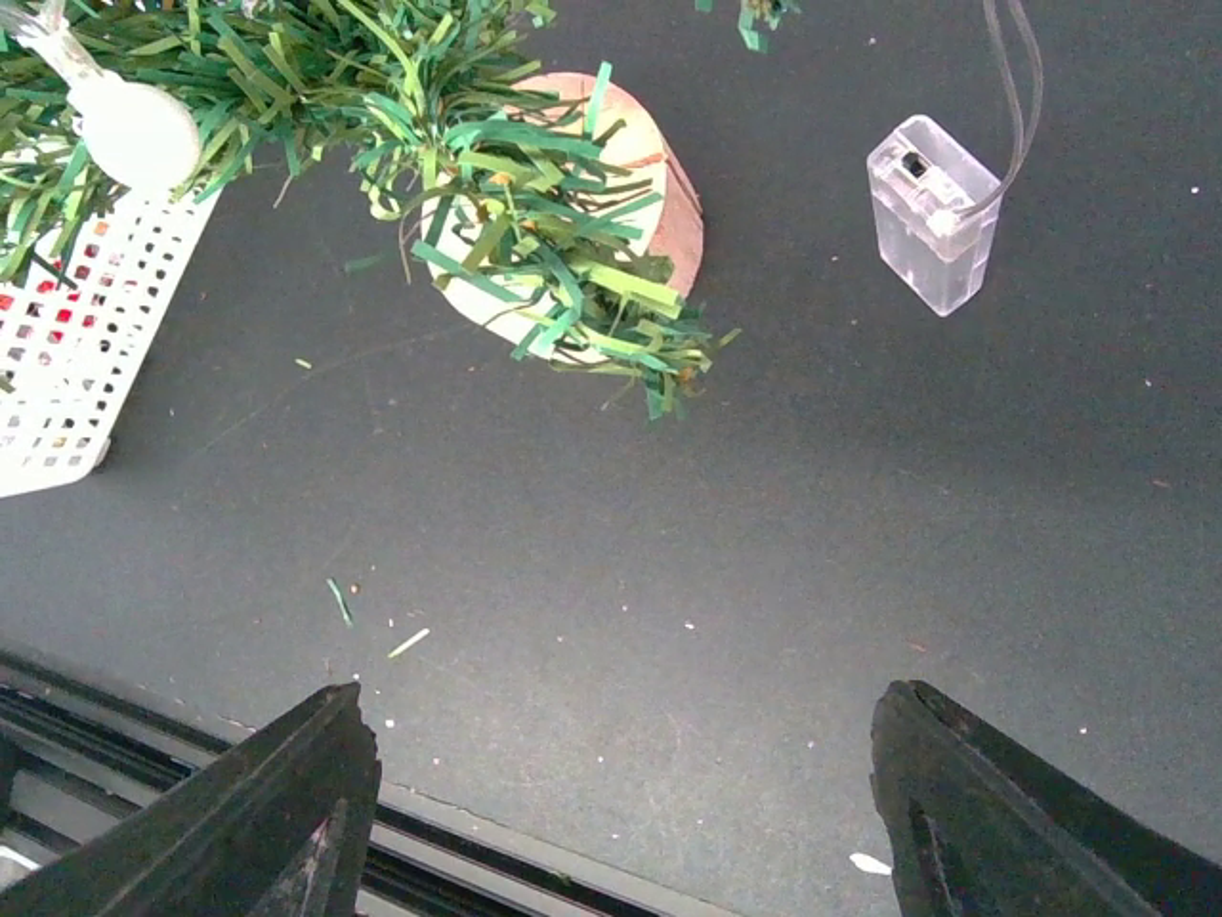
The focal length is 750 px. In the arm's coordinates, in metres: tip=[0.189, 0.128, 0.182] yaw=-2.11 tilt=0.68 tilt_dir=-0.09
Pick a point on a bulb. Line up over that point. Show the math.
Bulb: at (138, 132)
Going straight down, the gripper lands at: (792, 625)
Gap right in the image ≈ -0.068 m
Gap up in the image ≈ 0.083 m
Image right, in the arm's axes = (cos(yaw), sin(yaw)) = (cos(-2.11), sin(-2.11)) = (-0.513, -0.858)
Image up, in the arm's axes = (-sin(yaw), cos(yaw)) = (0.858, -0.513)
Move = gap right * image right + gap up * image up = -0.068 * (-0.513, -0.858) + 0.083 * (0.858, -0.513) = (0.106, 0.016) m
New position = tip + move = (0.189, 0.128) + (0.106, 0.016) = (0.295, 0.144) m
Length of the move = sqrt(0.106^2 + 0.016^2) = 0.107 m
Already lined up (within 0.02 m)? 0.107 >= 0.02, so no
